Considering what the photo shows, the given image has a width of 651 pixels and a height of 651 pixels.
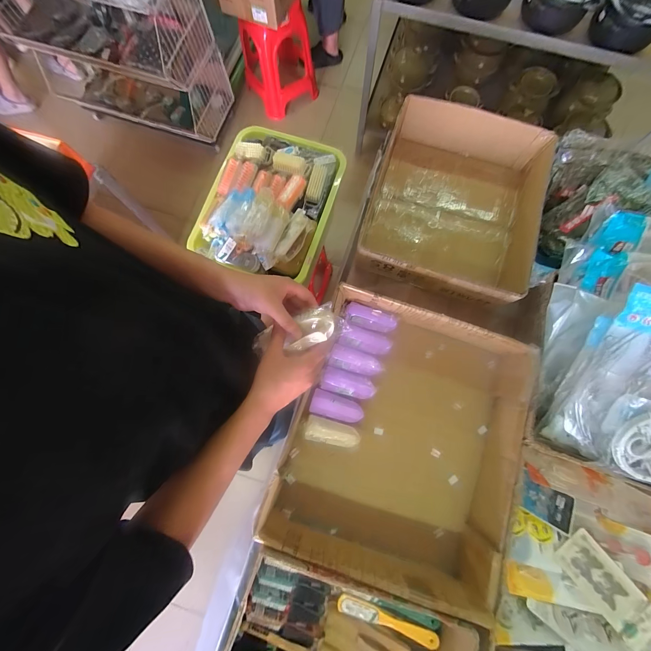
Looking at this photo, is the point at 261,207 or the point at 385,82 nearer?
the point at 261,207

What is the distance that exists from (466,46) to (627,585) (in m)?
1.893

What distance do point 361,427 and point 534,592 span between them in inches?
19.15

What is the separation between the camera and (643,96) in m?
1.105

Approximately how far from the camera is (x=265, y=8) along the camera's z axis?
46.02 inches

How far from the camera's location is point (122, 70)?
1293 mm

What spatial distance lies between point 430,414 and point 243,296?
587 mm

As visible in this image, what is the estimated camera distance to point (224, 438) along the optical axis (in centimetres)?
38.6

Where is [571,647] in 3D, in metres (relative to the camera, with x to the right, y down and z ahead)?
(0.499, 0.654, 0.572)

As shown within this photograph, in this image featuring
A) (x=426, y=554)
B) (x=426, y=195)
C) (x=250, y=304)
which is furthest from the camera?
(x=426, y=195)

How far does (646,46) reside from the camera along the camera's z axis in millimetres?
934

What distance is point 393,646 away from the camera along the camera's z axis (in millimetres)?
603

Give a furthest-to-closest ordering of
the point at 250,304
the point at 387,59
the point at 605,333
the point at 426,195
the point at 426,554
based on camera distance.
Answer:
1. the point at 387,59
2. the point at 426,195
3. the point at 426,554
4. the point at 605,333
5. the point at 250,304

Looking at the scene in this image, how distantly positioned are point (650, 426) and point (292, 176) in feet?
3.325

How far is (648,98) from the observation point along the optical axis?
110.1cm

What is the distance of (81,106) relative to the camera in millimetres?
1724

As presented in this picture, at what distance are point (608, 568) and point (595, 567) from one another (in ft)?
0.076

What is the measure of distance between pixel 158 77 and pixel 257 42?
21.63 inches

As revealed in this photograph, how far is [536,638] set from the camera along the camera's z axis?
57.5 cm

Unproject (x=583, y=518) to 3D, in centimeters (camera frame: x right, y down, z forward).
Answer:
(58.2, 43.5, 63.7)

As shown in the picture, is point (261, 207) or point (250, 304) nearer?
point (250, 304)

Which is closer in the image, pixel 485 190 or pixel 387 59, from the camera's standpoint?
pixel 485 190

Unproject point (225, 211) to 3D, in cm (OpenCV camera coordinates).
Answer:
(-27.7, -31.7, 78.1)
